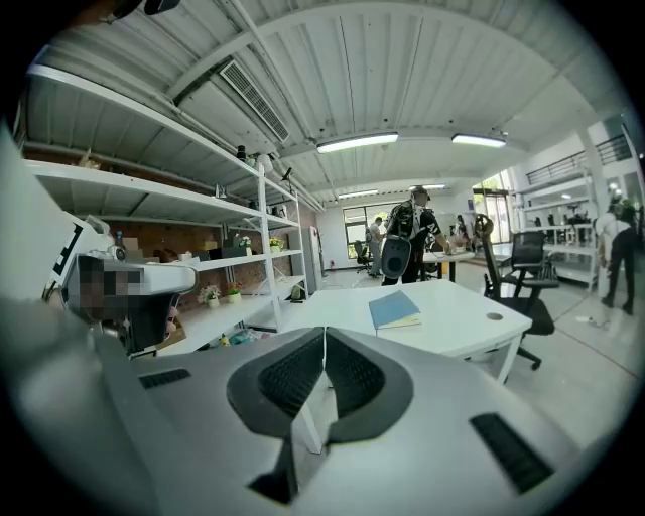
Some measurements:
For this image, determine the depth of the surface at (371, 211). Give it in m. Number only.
5.11
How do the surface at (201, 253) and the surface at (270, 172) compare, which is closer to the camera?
surface at (201, 253)
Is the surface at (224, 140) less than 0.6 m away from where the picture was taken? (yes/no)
no
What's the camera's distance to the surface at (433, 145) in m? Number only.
2.26
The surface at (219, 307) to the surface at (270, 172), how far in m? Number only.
2.32
